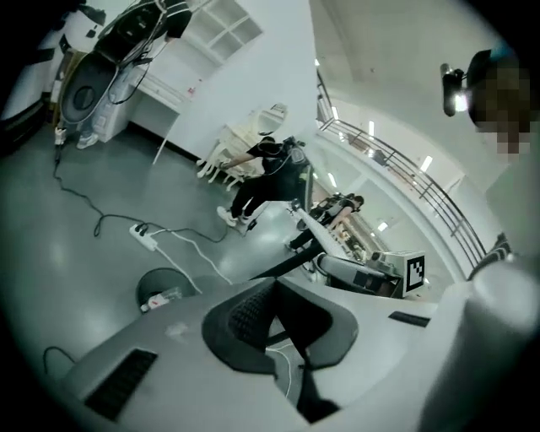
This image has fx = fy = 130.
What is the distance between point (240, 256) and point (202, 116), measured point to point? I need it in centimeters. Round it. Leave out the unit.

178

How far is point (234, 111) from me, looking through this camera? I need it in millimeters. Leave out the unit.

1429

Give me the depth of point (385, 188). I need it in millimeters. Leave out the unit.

2470

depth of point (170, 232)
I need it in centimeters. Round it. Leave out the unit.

76

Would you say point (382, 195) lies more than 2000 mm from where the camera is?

Yes

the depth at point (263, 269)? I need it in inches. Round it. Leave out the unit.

51

